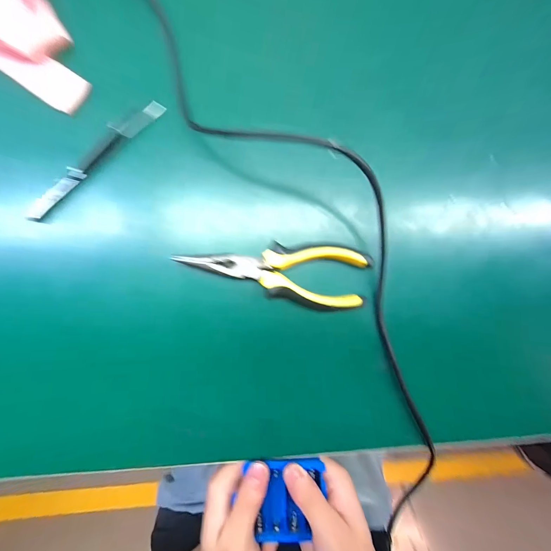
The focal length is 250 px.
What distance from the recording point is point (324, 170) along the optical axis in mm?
263

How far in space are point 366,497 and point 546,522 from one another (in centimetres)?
74.0

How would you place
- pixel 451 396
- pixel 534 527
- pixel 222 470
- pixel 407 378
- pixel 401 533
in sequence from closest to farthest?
pixel 222 470 < pixel 451 396 < pixel 407 378 < pixel 534 527 < pixel 401 533

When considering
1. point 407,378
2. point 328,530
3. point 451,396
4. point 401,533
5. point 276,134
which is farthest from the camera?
point 401,533

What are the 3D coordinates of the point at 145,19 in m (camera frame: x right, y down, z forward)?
(-0.105, -0.206, 0.198)

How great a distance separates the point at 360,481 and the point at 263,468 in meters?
0.221

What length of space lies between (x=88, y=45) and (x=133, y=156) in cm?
8.7

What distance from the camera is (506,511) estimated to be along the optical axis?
75.3 centimetres

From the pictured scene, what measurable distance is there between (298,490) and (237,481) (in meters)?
0.051

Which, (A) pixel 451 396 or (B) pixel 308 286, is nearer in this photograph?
(B) pixel 308 286

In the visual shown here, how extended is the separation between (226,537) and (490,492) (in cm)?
98.6

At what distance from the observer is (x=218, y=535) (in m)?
0.189

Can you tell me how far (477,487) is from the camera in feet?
2.544

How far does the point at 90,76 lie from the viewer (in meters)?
0.197

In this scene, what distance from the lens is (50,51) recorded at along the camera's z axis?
0.189 metres

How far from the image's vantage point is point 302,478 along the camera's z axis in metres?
0.199

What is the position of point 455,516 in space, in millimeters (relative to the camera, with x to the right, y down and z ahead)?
(676, 906, 922)

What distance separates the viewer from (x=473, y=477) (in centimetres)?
74.0

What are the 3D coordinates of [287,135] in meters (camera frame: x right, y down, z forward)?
(0.013, -0.145, 0.253)

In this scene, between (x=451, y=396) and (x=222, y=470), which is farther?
(x=451, y=396)

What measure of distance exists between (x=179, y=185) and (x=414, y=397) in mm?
579

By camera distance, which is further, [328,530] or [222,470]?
[222,470]

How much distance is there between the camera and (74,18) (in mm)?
193
